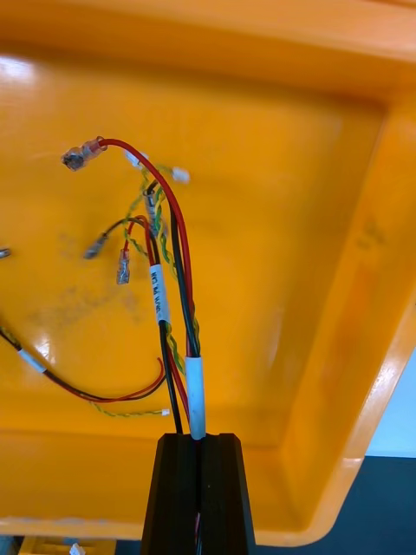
Input: Where in the image can you see the bin floor?
Output: (287,218)
Input: How far into the scene is the surface at (248,42), counting from the camera? I need it in cm. No need to be exact. Tell me briefly.
Output: Approximately 12 cm.
